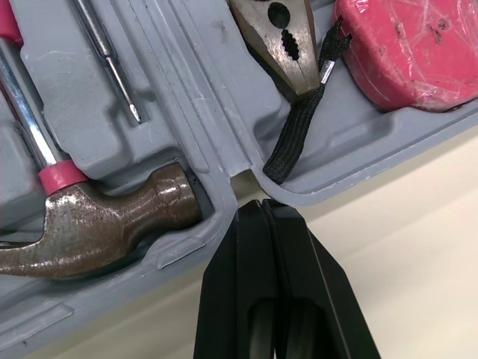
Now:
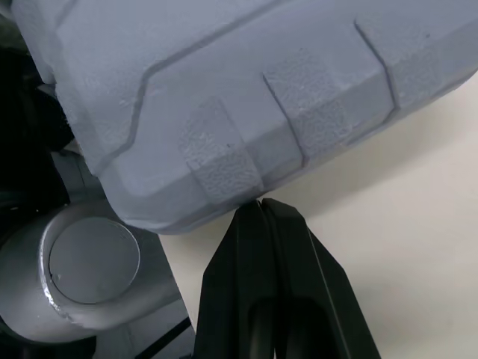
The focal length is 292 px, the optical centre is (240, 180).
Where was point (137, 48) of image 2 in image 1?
out of view
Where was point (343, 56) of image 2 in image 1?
out of view
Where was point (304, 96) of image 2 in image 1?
out of view
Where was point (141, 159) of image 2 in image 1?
out of view
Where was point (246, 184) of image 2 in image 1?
out of view
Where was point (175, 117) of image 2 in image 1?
out of view
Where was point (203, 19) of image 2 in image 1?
out of view
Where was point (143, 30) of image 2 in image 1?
out of view
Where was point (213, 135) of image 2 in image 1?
out of view
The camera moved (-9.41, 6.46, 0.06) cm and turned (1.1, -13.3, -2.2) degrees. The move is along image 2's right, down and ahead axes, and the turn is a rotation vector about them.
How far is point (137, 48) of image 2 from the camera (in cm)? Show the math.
Match in image 1: out of view, so can't triangulate
Depth by eye ≈ 6.4 cm
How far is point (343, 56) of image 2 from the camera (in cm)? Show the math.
Match in image 1: out of view, so can't triangulate
Depth by eye ≈ 6.3 cm
